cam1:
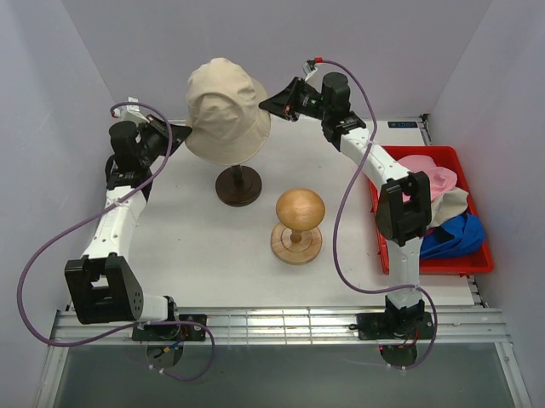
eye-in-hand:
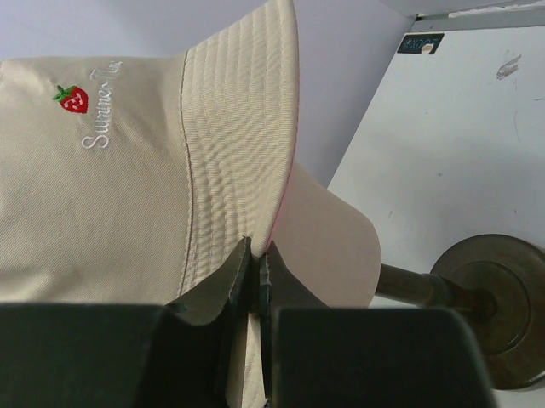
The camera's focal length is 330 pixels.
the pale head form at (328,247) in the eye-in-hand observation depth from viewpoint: 199 mm.
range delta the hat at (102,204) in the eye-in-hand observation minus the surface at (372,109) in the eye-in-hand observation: -512 mm.
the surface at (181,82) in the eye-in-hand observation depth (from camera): 163 mm.
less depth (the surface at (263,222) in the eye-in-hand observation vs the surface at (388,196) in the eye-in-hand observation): The surface at (263,222) in the eye-in-hand observation.
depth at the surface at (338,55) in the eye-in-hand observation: 662 mm.
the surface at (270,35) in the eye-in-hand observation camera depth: 140 mm.
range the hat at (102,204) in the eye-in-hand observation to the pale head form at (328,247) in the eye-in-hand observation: 123 mm.
